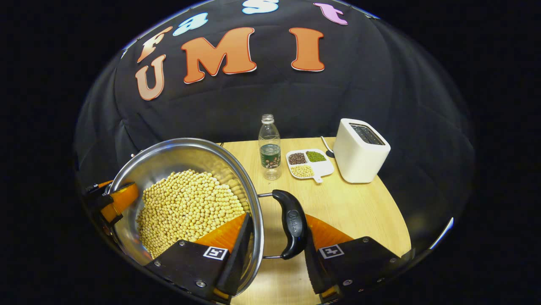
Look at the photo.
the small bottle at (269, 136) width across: 5.4 centimetres
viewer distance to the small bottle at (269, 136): 33.9 centimetres
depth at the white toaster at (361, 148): 30.5 centimetres
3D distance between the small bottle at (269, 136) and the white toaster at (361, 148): 25.2 centimetres
